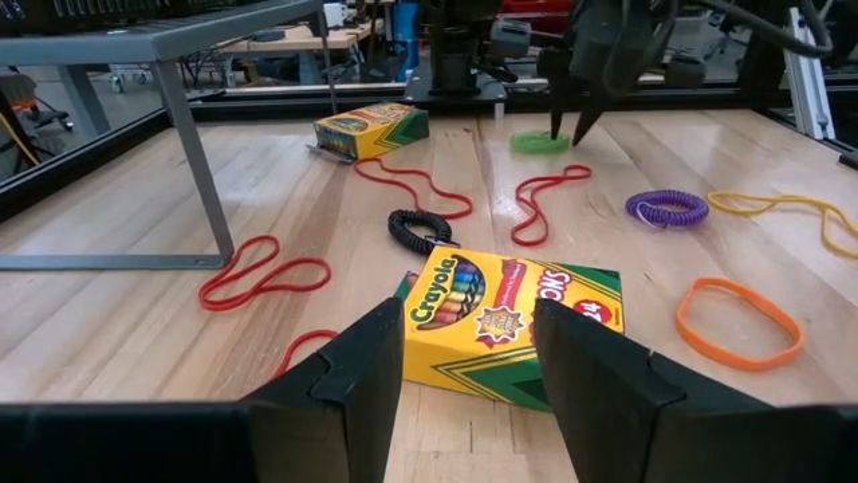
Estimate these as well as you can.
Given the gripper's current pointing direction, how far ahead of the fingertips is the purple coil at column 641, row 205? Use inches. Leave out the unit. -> 8.2
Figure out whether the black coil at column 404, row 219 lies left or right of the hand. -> left
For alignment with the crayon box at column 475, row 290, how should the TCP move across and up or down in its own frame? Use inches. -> right 0.4, down 1.4
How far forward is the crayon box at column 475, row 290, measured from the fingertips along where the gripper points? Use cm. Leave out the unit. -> 9.1
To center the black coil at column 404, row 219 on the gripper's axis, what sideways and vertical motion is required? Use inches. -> left 1.2, down 1.3
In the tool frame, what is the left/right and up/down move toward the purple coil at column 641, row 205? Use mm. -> right 140, down 24
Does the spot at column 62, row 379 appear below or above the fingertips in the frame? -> below
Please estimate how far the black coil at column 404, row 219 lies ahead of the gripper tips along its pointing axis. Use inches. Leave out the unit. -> 7.8
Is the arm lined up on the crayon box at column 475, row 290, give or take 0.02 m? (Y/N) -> N
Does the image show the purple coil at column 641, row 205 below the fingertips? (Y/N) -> N
